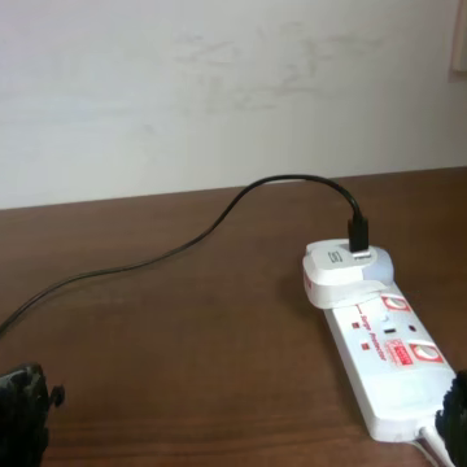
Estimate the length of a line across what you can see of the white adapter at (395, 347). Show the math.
Physical span ≈ 6.4 cm
Edges: (347, 370), (427, 333)
Apparent span = √((427 - 347)² + (370 - 333)²) = 88 px
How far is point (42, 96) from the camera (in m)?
0.538
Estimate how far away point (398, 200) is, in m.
0.545
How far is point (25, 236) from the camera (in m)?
0.530
